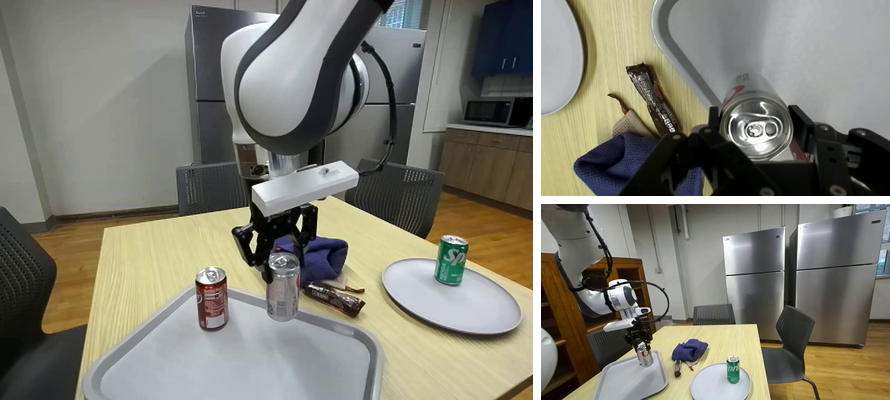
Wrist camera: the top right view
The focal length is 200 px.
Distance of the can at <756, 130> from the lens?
The can at <756, 130> sits about 14.9 centimetres away.
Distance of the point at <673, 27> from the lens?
The point at <673, 27> sits about 28.9 centimetres away.
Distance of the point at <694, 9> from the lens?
The point at <694, 9> sits about 27.7 centimetres away.
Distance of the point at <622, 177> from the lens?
The point at <622, 177> sits about 30.5 centimetres away.
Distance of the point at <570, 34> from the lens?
The point at <570, 34> sits about 31.1 centimetres away.
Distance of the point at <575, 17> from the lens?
The point at <575, 17> sits about 30.6 centimetres away.
